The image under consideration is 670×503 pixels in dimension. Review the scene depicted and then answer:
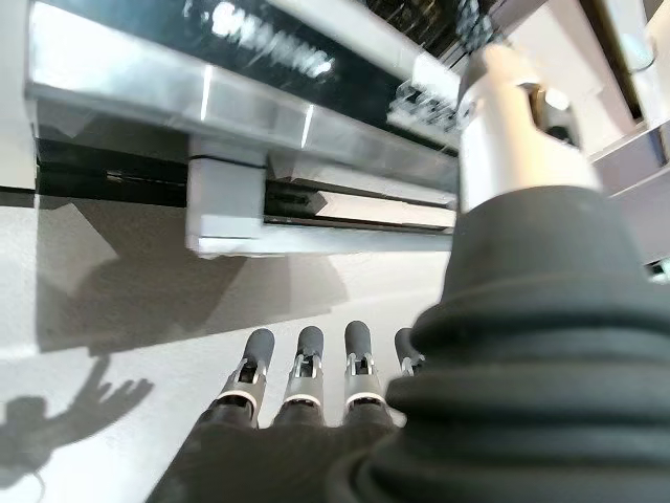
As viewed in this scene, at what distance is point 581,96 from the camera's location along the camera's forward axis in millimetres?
693
